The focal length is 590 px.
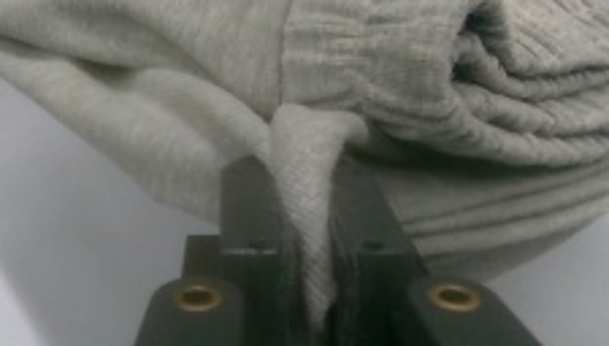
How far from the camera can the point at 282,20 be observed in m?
0.124

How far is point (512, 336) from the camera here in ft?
0.222

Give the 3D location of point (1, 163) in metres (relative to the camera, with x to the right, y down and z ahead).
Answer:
(-0.159, -0.005, 0.292)

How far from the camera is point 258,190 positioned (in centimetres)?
9.5

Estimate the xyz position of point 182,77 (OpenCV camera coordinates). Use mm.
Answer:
(-29, -23, 139)

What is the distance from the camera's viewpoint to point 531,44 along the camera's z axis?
114mm

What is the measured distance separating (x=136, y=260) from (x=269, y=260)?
0.197 m

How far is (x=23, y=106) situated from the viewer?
0.321 meters

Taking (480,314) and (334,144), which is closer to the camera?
(480,314)

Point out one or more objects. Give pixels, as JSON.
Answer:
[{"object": "ribbed band", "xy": [604, 22]}]

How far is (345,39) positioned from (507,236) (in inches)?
2.15

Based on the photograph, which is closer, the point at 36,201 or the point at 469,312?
the point at 469,312

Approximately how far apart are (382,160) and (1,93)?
0.287 m

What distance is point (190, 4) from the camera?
13.2 cm

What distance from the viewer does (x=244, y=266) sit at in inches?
3.09

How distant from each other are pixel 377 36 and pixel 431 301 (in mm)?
50

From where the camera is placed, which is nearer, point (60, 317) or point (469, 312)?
point (469, 312)

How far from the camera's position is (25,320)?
23.7 centimetres
